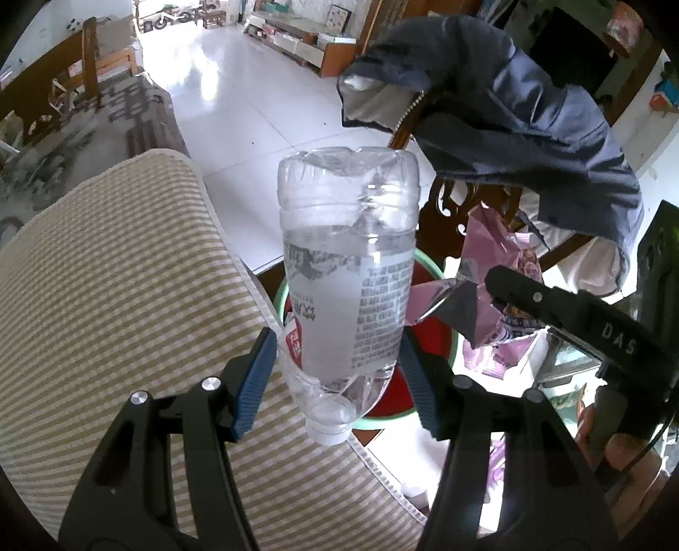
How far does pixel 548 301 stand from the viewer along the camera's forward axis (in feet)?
0.326

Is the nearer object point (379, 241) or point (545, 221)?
point (379, 241)

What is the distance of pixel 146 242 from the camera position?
196mm

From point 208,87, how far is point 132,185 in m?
2.073

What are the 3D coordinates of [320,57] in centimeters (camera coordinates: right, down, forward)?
(-15.8, -184.4, 176.7)

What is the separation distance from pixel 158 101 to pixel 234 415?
0.492 metres

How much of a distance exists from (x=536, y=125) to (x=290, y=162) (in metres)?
0.354

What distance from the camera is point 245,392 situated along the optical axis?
2.91 inches

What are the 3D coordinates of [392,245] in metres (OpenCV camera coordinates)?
(0.018, -0.007, 0.087)

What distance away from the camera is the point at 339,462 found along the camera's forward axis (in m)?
0.154

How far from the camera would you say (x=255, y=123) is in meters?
1.415

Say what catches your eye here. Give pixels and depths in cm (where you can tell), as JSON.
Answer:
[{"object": "navy jacket", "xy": [501, 119], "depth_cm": 26.9}, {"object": "striped beige cloth", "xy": [106, 305]}, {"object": "clear plastic bottle", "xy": [346, 271]}]

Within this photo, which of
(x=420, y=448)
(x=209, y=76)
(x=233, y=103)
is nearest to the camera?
(x=420, y=448)

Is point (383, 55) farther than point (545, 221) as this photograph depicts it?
Yes

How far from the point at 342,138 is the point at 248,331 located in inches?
62.15

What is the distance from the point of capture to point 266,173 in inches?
48.53

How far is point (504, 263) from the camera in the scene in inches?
5.98

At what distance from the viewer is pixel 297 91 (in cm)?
170.6
